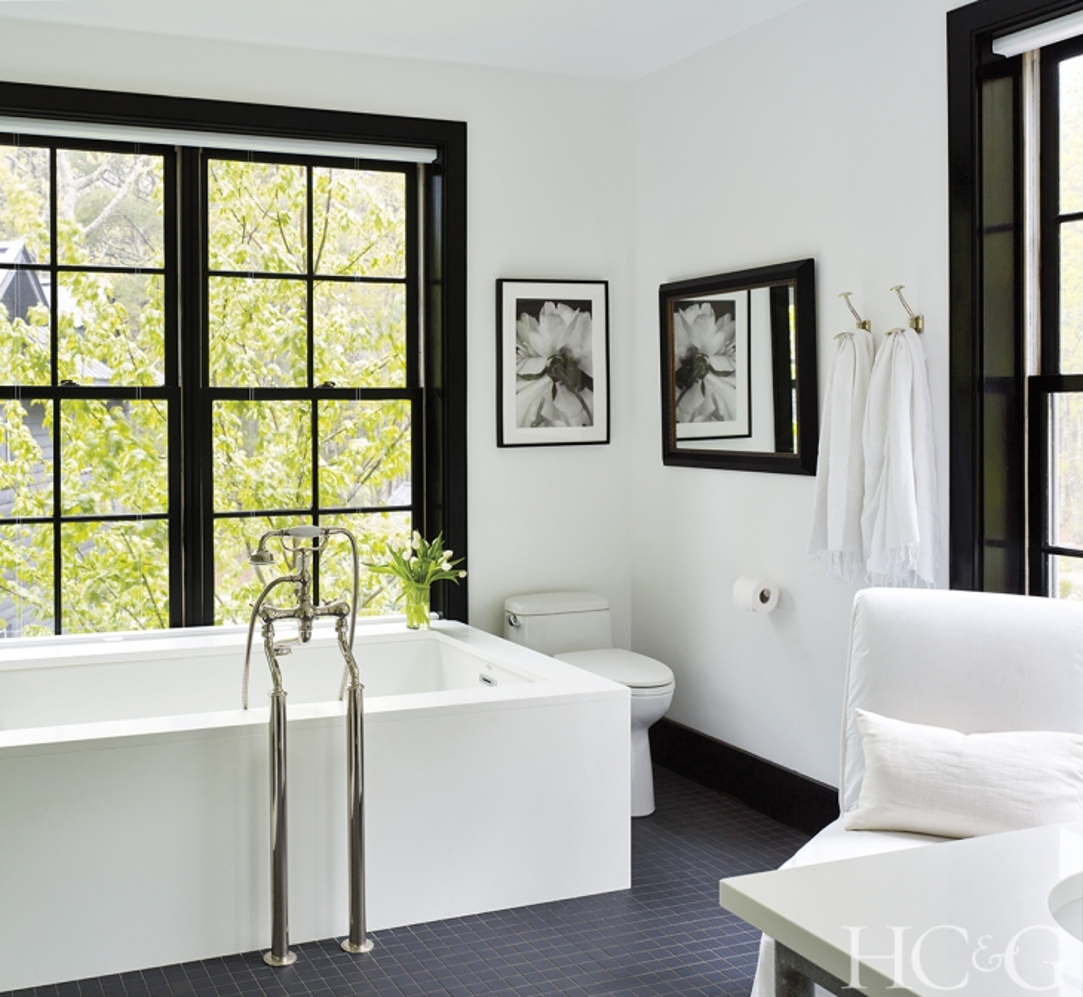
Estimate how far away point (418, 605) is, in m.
4.027
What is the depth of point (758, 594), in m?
3.730
